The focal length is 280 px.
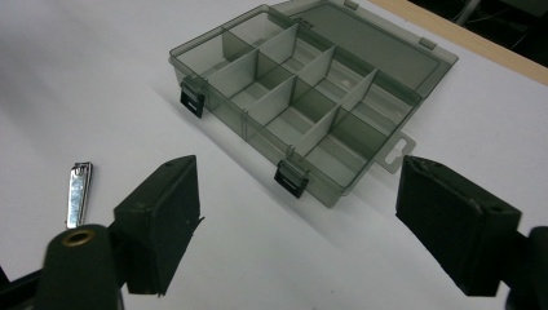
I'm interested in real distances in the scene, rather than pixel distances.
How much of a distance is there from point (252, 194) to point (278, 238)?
0.134 ft

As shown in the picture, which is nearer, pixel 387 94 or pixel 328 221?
pixel 328 221

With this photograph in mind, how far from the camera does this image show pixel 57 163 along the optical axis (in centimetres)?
22.7

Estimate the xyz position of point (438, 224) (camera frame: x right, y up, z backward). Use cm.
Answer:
(4.6, -1.9, -7.8)

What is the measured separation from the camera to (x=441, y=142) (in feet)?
0.910

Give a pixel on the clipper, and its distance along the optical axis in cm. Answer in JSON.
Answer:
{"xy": [79, 194], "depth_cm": 21.0}

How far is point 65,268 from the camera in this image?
53mm

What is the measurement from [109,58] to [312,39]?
0.714ft

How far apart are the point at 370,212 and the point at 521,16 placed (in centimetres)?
178.4

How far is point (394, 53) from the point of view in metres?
0.342

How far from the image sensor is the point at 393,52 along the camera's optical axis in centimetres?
34.3

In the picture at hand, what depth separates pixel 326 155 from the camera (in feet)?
0.833

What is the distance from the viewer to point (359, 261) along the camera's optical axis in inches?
8.16

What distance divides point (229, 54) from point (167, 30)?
9.6cm

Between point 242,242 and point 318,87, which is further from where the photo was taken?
point 318,87

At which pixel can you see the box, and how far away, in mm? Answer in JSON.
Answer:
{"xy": [304, 97], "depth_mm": 261}

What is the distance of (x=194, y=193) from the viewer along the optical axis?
90 mm

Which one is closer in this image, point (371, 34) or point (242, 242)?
point (242, 242)

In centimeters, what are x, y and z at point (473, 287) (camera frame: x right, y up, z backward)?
(4.9, -3.3, -6.9)
